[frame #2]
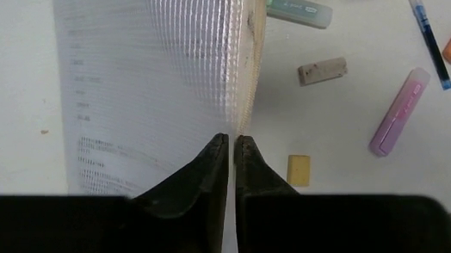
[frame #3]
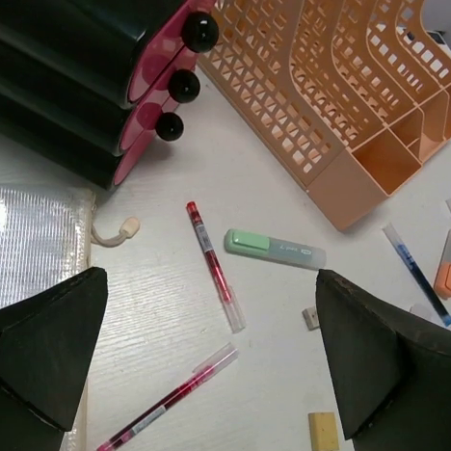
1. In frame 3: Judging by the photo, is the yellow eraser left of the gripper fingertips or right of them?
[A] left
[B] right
B
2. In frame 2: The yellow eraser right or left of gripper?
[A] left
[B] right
B
